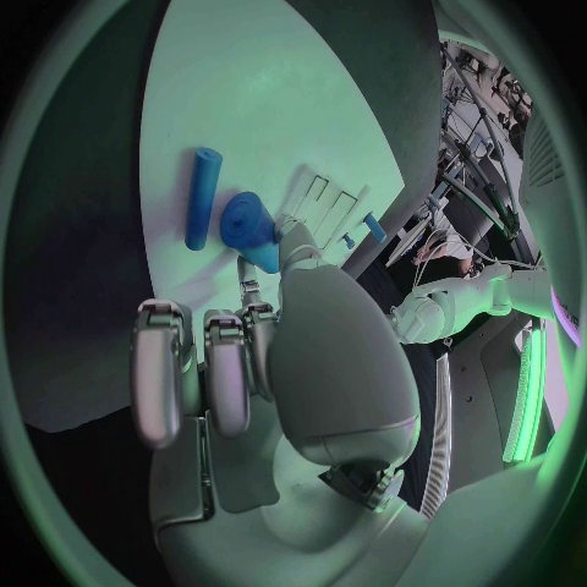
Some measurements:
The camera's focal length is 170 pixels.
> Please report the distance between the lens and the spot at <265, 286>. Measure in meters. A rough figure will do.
0.22 meters
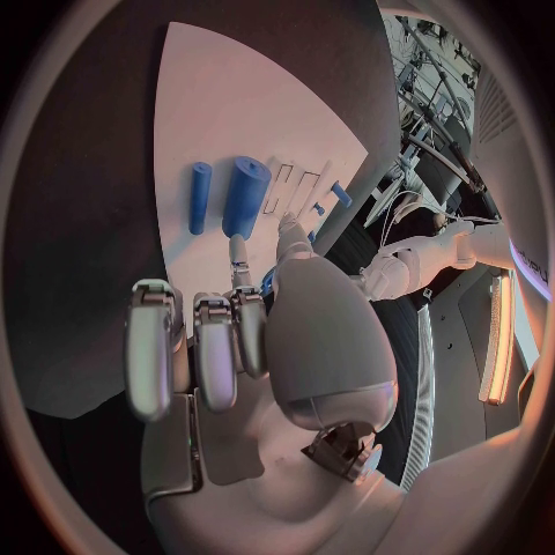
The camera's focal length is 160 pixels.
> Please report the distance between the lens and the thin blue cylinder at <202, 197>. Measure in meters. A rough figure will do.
0.11 meters
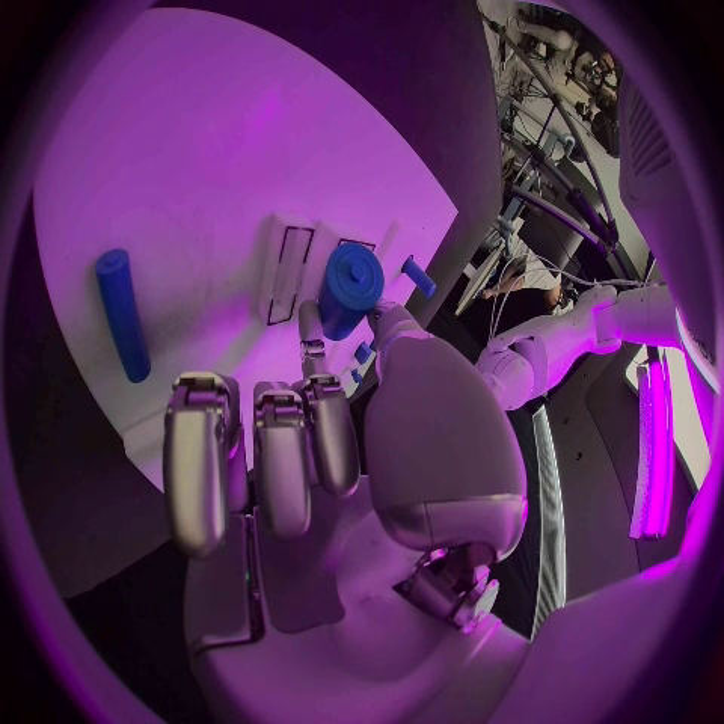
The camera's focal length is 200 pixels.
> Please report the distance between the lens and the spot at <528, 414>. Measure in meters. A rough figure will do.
2.29 meters
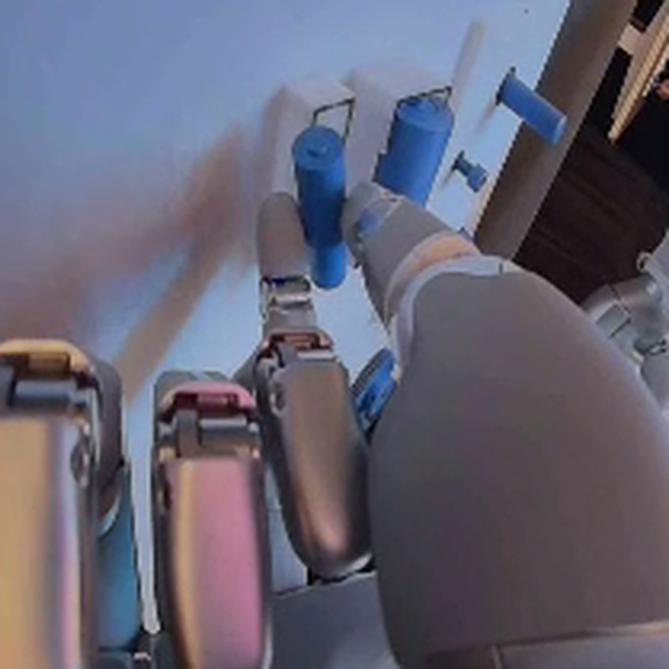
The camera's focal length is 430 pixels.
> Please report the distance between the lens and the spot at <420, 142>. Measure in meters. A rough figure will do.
0.14 meters
